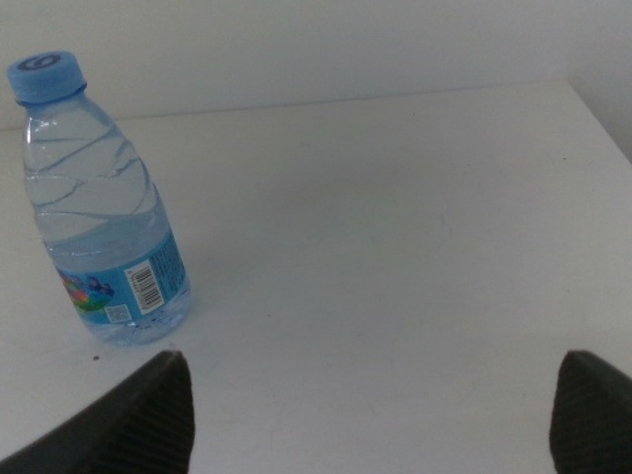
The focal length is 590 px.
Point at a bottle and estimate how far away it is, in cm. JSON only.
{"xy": [99, 211], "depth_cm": 30.4}
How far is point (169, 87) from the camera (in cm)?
61.9
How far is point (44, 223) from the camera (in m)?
0.307
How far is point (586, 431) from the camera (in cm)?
10.3
